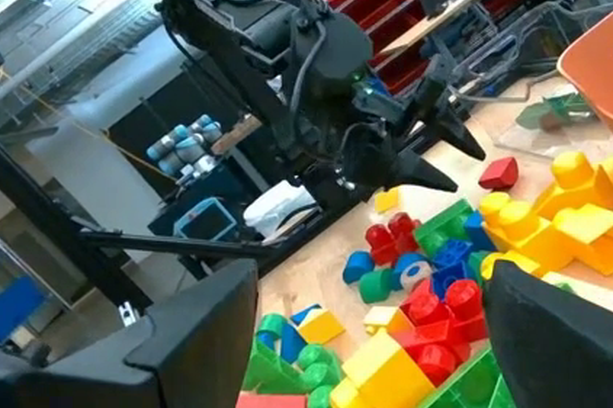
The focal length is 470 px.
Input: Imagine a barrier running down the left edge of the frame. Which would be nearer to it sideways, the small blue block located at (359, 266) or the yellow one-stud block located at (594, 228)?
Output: the small blue block
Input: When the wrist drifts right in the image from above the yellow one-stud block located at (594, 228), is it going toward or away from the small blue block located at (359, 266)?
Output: away from
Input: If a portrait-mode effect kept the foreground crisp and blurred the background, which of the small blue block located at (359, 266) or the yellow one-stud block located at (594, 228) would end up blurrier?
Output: the small blue block
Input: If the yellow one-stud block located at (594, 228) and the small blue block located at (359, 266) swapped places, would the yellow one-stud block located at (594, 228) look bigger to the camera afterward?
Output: no
